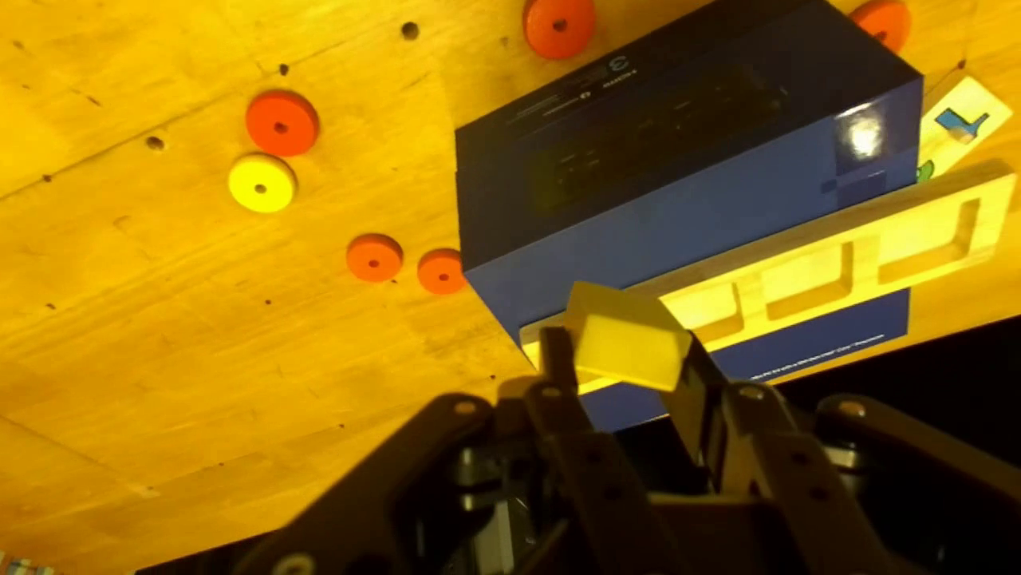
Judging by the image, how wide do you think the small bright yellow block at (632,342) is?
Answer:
Approx. 3.4 centimetres
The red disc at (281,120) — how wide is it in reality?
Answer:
Approx. 3.8 centimetres
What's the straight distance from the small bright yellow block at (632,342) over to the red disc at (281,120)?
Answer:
Approx. 25.5 centimetres
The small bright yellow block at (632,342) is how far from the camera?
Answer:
Approx. 15.2 centimetres
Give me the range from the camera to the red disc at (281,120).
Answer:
Approx. 32.2 centimetres
